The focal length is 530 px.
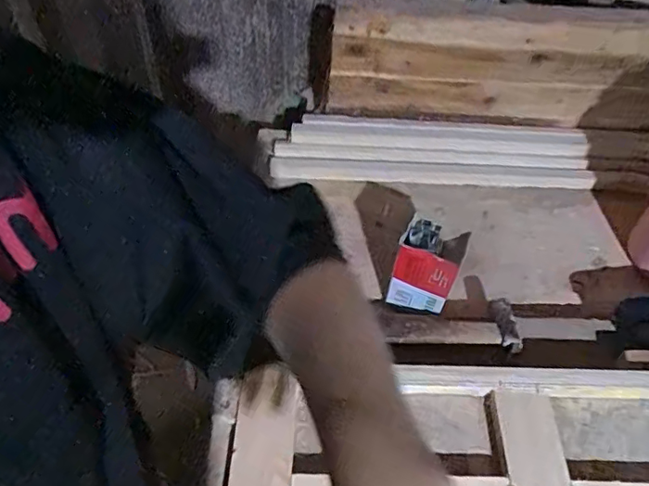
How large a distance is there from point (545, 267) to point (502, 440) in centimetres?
29.6

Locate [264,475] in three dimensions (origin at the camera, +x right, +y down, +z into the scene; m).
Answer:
(-0.050, 0.194, 0.445)

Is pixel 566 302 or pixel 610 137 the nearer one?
pixel 566 302

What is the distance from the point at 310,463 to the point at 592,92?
2.125 ft

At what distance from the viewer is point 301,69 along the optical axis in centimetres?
92.3

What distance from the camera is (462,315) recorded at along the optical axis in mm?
590

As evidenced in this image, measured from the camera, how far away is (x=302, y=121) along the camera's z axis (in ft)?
2.566

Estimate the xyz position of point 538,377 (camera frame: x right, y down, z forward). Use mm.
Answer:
(201, 127, 501)

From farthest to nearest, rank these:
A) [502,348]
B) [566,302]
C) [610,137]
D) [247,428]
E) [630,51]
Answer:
[610,137]
[630,51]
[566,302]
[502,348]
[247,428]

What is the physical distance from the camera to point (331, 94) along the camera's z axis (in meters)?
0.764

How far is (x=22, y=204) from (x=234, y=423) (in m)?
0.327

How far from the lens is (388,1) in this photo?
709mm

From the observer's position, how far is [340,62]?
28.95 inches

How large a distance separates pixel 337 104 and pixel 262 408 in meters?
0.470

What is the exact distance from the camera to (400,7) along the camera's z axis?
711 mm

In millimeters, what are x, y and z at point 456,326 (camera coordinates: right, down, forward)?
(140, 89, 564)

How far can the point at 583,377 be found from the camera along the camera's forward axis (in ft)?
1.654

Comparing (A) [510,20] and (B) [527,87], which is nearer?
(A) [510,20]

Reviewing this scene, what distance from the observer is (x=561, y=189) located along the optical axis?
76.3cm

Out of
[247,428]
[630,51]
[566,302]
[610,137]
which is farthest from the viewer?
[610,137]

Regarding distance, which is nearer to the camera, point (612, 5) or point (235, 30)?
point (612, 5)

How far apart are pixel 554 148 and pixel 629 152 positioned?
139mm

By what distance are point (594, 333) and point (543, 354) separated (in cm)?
7.6
